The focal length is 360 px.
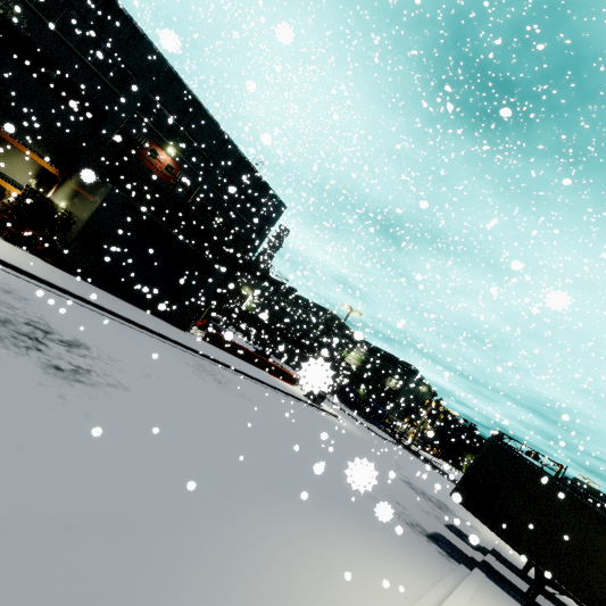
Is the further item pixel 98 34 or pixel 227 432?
pixel 98 34

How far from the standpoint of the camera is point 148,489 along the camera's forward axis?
19.2 ft

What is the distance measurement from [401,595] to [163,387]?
27.0 feet

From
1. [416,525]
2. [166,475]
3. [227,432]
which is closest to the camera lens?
[166,475]

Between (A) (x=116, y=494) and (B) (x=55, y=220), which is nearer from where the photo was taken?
(A) (x=116, y=494)

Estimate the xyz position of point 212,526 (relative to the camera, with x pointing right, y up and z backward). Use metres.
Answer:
(-1.50, -3.67, -5.95)

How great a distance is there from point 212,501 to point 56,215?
20180 mm

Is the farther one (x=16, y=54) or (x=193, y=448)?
(x=16, y=54)

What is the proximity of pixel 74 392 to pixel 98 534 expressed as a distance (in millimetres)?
3861

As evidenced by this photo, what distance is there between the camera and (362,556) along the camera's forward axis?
8.51 metres

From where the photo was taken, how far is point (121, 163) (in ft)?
84.0

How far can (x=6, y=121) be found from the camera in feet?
67.9

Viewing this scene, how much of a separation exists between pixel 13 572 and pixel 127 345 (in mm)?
10879

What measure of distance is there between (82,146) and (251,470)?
956 inches

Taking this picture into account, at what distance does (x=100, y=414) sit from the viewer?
721 cm

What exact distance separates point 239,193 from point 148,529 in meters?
31.6

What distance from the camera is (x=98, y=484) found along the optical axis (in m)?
5.20

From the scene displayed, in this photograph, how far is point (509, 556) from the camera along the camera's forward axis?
64.0 ft

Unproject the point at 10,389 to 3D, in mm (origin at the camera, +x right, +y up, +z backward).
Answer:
(-4942, -1459, -6102)

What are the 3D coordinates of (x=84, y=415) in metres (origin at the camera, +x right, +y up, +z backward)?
(-4.10, -2.11, -6.79)

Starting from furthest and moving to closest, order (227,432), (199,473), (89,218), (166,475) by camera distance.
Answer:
1. (89,218)
2. (227,432)
3. (199,473)
4. (166,475)

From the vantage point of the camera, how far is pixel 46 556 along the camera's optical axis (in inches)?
145

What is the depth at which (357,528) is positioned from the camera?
399 inches
